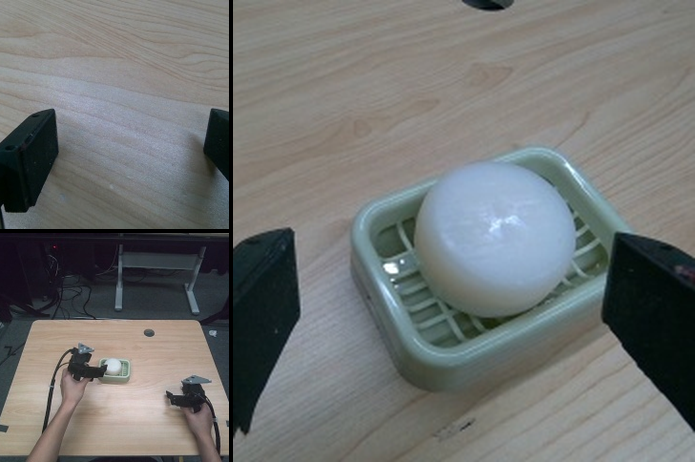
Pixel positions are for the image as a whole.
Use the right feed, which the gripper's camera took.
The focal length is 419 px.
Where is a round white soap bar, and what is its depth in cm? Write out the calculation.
Location: (495, 238)
Edge pixels: (414, 238), (574, 238)
Size in the image = 574 - 414 = 160 px
Actual size: about 6.5 cm
Depth = focal length * actual size / size in the image = 419 * 6.5 / 160 = 17.0 cm
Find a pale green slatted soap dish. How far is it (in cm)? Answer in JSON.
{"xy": [455, 366], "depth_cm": 15.9}
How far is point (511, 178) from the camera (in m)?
0.179
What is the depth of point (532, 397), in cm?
18.4
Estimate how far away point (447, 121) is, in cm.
27.1
